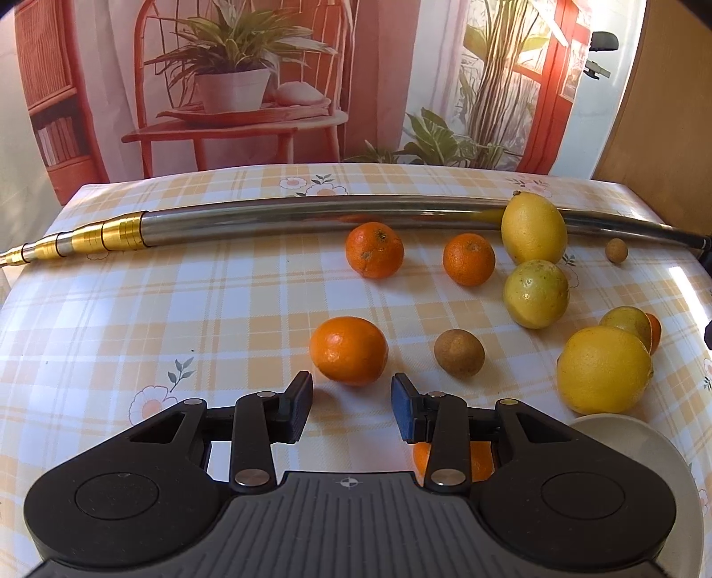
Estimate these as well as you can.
Looking through the camera, which side of the orange mandarin at (348, 350) does the brown round fruit at (459, 354) not sit on, right or left? Answer: Left
In this photo, which way should my eyes move to go from the brown round fruit at (459, 354) to the orange mandarin at (348, 350), left or right? Answer: Left
